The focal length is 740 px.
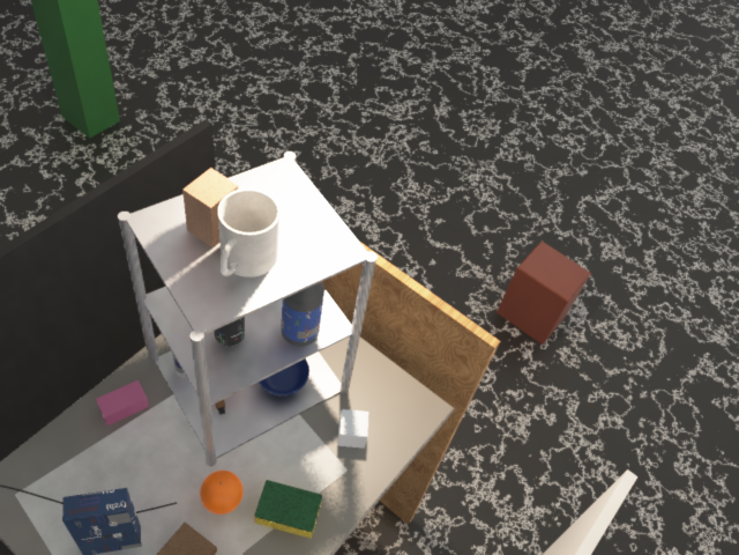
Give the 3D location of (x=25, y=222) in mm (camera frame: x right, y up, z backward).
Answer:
(-1243, 198, -2686)

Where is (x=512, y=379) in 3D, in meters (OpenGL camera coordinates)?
(0.488, -0.350, -2.541)

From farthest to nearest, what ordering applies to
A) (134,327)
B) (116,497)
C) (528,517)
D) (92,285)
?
1. (528,517)
2. (134,327)
3. (92,285)
4. (116,497)

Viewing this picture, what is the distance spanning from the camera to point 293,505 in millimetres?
1331

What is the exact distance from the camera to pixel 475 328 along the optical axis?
1428mm

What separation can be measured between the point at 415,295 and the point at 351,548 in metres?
1.002

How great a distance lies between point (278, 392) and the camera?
148.9 centimetres

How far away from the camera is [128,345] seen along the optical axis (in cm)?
174.6

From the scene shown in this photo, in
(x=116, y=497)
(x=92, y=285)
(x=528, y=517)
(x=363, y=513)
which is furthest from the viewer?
(x=528, y=517)

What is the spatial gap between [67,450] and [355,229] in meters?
1.643

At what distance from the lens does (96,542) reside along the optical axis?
4.050 feet

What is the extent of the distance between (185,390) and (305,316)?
385 millimetres

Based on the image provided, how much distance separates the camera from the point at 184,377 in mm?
1492

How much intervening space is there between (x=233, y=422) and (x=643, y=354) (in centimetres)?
175.3

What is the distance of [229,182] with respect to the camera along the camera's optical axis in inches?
43.63

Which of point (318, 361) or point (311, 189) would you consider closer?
point (311, 189)

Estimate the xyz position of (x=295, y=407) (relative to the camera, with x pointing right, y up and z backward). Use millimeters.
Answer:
(-149, -259, -1483)

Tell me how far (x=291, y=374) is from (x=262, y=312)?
22.3 cm

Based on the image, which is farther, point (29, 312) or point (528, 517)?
point (528, 517)

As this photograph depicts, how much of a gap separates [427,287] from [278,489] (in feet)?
4.862

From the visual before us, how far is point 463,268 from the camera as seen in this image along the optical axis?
281.0 centimetres

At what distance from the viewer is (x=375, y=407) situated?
4.966 ft

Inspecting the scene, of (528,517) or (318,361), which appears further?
(528,517)
